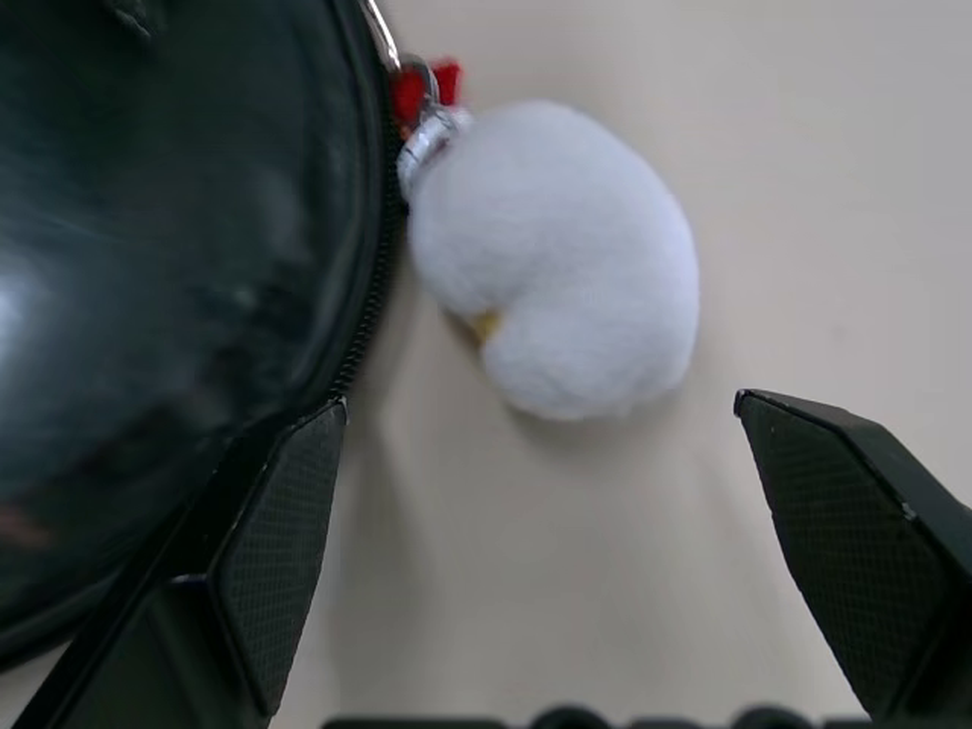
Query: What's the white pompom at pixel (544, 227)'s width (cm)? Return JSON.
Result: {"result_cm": 4.1}
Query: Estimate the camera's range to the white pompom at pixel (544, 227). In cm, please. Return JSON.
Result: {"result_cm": 10.4}
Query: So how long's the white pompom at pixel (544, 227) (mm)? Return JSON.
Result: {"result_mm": 63}
